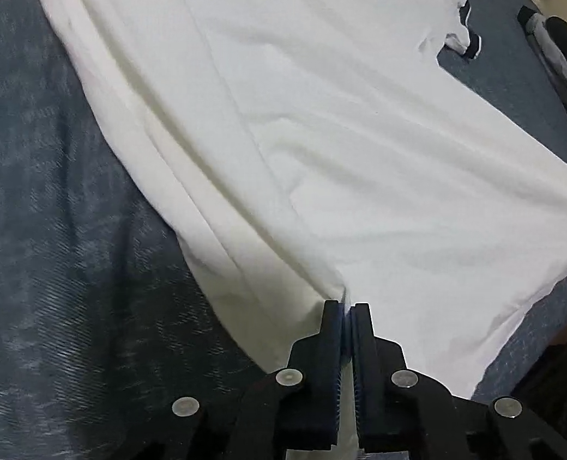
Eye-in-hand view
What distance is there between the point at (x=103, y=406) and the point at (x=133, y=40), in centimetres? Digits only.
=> 19.4
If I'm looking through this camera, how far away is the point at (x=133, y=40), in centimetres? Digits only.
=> 16.3
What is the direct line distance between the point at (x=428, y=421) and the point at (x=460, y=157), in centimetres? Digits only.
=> 24.3
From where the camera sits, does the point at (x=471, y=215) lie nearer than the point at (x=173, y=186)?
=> no
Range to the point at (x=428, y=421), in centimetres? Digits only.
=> 6.5
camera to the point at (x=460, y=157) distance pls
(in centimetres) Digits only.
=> 25.0
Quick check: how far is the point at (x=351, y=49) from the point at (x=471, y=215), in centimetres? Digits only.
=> 17.2
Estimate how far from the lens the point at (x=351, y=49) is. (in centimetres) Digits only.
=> 24.7
